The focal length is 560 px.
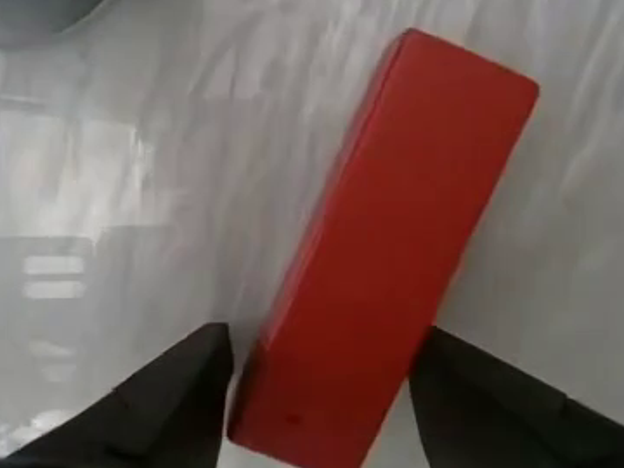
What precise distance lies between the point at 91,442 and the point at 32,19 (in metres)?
0.073

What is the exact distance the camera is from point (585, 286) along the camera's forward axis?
119 millimetres

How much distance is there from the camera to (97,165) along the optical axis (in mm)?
100

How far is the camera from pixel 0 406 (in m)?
0.103

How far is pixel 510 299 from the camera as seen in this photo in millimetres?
117

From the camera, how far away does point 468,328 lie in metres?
0.116

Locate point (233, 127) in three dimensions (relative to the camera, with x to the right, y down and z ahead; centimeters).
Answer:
(-1.5, -2.0, 10.3)

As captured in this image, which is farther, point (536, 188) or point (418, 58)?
point (536, 188)

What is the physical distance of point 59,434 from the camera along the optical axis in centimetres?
6.1

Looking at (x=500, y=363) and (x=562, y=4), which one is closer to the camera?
(x=500, y=363)

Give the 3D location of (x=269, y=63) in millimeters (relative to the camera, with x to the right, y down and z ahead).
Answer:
(-8, -31, 103)

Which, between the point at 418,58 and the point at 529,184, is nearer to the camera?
the point at 418,58

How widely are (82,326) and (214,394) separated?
0.032 meters

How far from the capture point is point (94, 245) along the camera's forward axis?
10.2 cm

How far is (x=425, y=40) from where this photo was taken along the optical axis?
0.090 meters

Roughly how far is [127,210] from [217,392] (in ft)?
0.123
